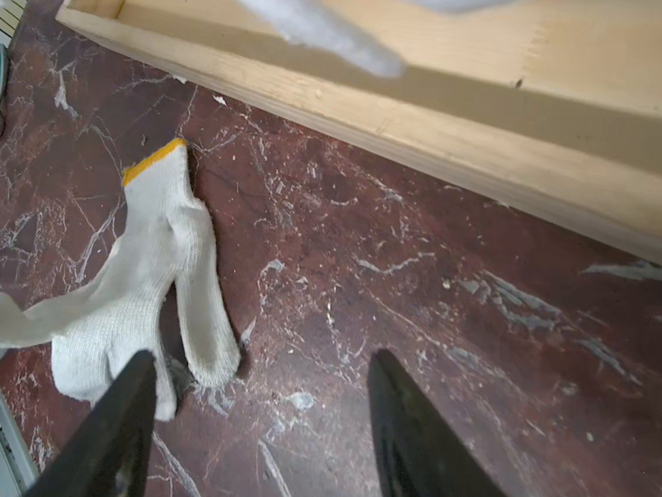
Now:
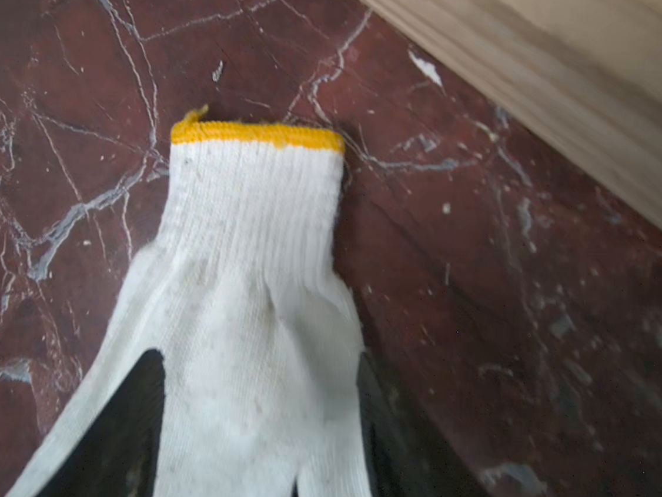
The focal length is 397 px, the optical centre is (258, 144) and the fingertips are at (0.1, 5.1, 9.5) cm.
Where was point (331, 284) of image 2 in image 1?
[192, 202]
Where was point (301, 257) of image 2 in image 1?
[176, 195]
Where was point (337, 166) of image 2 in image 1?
[182, 156]
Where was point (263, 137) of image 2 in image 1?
[156, 158]
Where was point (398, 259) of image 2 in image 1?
[220, 190]
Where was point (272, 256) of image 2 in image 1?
[166, 203]
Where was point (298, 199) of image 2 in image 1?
[171, 178]
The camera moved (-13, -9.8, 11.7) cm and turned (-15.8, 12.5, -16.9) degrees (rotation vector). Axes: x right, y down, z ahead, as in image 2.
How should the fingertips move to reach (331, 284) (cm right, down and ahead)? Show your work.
In image 1: (192, 202)
Lens distortion: small
Corrected for the turn = (192, 202) rotated by (15.8, -12.5, 16.9) degrees = (100, 56)
Disparity in x = 100 − 331 = -231 px
Pixels from centre = 100 − 258 = -158 px
Depth = (focal length × move right − pixels from centre × move ahead) ÷ disparity = (397 × (-13) − (-158) × 11.7) ÷ (-231) = (-5161 − (-1848.6)) ÷ (-231) = -3312.4 ÷ (-231) = 14.3 cm
Right of the camera ≈ 2.6 cm
Down from the camera ≈ 4.7 cm
From the fingertips = (right, down, depth) − fingertips = (2.6, 4.7, 14.3) − (0.1, 5.1, 9.5) = (2.5, -0.4, 4.8) cm
Would the fingertips close on that exact spot? no
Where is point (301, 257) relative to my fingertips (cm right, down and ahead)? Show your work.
In image 1: (176, 195)
Lens distortion: small
Corrected for the turn = (176, 195) rotated by (15.8, -12.5, 16.9) degrees = (83, 43)
Disparity in x = 83 − 301 = -218 px
Pixels from centre = 83 − 258 = -175 px
Depth = (focal length × move right − pixels from centre × move ahead) ÷ disparity = (397 × (-13) − (-175) × 11.7) ÷ (-218) = (-5161 − (-2047.5)) ÷ (-218) = -3113.5 ÷ (-218) = 14.3 cm
Right of the camera ≈ 1.5 cm
Down from the camera ≈ 3.8 cm
From the fingertips = (right, down, depth) − fingertips = (1.5, 3.8, 14.3) − (0.1, 5.1, 9.5) = (1.4, -1.3, 4.8) cm
Would the fingertips close on that exact spot? no
